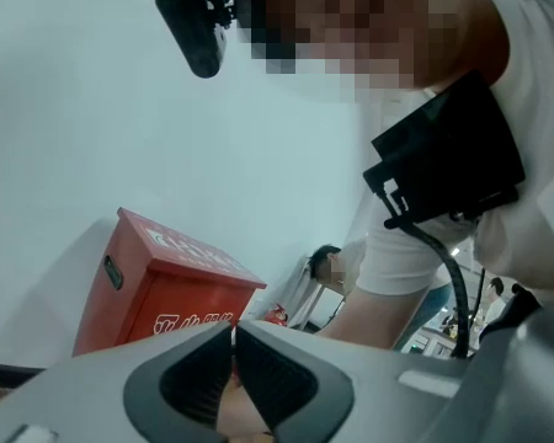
the spot at [78, 267] z distance from camera: 23.2 cm.
the spot at [177, 65] z distance from camera: 30.2 cm.
true distance the spot at [159, 131] to the spot at [78, 267]: 33.2 cm.
the spot at [74, 298] to the spot at [182, 273] straight line: 30.9 cm.
camera depth of the spot at [159, 131]: 32.0 cm.
distance from camera to the spot at [129, 181]: 29.6 cm.
